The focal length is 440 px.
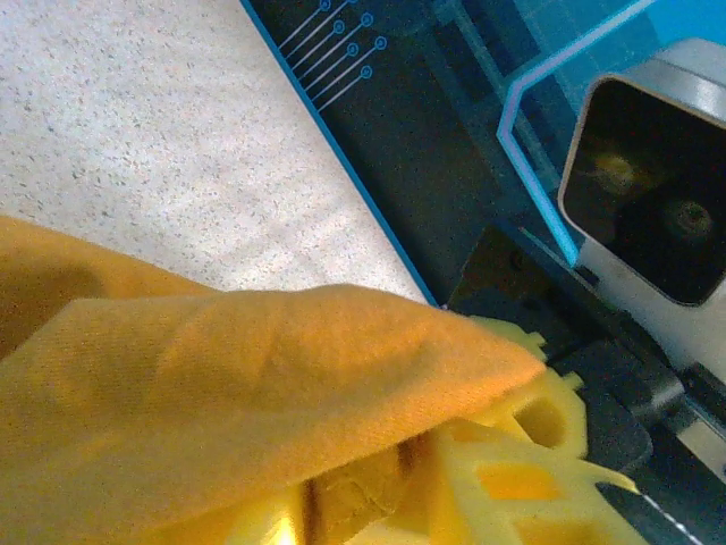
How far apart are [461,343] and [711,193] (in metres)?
0.06

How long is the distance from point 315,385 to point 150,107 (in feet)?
1.30

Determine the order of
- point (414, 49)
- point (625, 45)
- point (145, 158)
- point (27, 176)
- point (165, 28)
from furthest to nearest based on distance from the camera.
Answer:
point (414, 49), point (625, 45), point (165, 28), point (145, 158), point (27, 176)

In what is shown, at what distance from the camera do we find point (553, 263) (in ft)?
0.44

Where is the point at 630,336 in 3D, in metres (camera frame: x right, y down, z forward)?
(0.073, 0.018, 0.119)

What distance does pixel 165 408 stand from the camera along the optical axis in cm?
7.3

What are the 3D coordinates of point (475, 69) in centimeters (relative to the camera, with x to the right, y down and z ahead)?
(15.1, -27.0, 58.8)

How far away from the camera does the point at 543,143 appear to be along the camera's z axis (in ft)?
1.94

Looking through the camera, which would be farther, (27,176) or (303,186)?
(303,186)

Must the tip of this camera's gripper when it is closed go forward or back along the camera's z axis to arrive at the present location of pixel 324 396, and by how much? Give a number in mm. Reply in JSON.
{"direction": "back", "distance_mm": 19}

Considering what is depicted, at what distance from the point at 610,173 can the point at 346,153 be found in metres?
0.62

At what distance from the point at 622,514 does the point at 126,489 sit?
0.215 feet

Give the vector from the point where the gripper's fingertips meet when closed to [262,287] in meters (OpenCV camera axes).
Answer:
(-0.093, -0.020, 0.310)

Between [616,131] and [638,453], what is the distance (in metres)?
0.07

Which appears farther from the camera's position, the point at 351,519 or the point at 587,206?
the point at 587,206

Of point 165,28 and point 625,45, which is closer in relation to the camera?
point 165,28

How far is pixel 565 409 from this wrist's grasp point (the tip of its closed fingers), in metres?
0.04

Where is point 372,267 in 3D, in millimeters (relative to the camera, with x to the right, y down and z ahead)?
(13, -6, 586)

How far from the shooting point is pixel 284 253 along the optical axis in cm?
44.8

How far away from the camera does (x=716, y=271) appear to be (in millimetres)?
95

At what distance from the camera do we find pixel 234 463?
63mm

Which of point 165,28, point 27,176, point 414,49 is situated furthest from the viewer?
point 414,49

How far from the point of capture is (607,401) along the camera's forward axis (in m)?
0.10

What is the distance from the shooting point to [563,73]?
55.5 cm

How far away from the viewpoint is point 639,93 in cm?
8.9

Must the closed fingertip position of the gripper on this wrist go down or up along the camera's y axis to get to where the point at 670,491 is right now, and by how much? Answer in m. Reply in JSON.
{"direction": "down", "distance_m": 0.023}

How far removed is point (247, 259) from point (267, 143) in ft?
0.58
